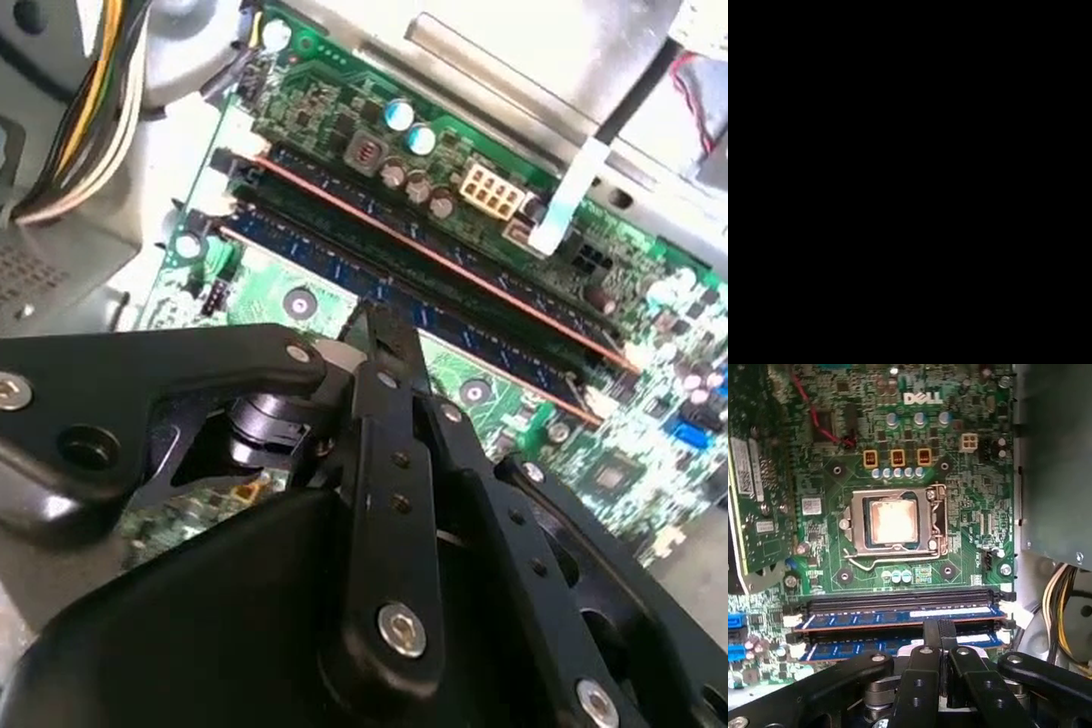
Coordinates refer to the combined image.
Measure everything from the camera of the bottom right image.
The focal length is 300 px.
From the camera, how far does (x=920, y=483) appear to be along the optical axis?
0.212m

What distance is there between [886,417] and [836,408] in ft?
0.121

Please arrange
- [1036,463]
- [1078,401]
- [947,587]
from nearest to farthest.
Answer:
[1078,401], [1036,463], [947,587]

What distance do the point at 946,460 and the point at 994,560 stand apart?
0.080 meters

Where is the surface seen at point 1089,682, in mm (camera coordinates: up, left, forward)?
(-43, -56, 92)

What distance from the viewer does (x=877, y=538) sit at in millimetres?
211

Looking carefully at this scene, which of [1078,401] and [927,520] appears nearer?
[1078,401]

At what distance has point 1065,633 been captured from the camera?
24.1 cm

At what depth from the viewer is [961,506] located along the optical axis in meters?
0.216

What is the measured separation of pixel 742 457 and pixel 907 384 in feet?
0.392

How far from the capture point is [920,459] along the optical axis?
8.06 inches

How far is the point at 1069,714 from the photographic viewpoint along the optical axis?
0.294ft

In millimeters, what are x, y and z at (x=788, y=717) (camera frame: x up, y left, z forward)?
(-45, 32, 77)

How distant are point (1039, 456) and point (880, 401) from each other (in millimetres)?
113

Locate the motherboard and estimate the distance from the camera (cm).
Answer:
(898, 478), 21.0 cm

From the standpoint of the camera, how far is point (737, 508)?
14.1 cm

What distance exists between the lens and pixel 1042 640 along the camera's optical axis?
242 millimetres

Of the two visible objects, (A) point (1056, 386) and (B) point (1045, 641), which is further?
(B) point (1045, 641)
